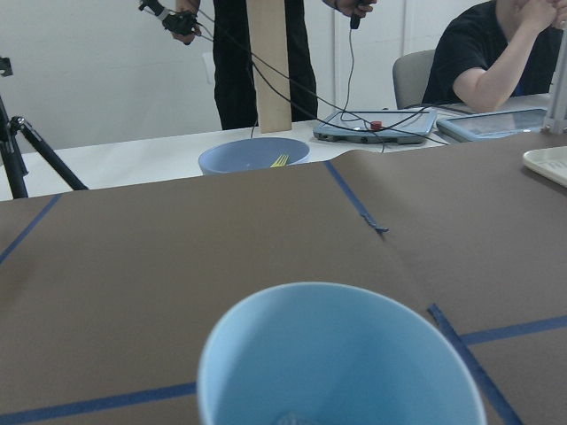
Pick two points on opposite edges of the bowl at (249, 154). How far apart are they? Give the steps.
Actual size ~ 19.6 cm
Opposite edges: (198, 160), (308, 147)
Size in the image = sqrt((308 - 198)**2 + (160 - 147)**2) = 111 px
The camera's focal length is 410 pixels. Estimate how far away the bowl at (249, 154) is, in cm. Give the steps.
Distance from the camera = focal length * actual size / size in the image = 410 * 19.6 / 111 = 72.4 cm
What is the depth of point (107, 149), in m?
1.184
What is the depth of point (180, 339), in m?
0.311
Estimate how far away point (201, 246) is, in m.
0.433
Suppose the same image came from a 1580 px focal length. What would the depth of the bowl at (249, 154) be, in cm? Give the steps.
Distance from the camera = focal length * actual size / size in the image = 1580 * 19.6 / 111 = 279.0 cm
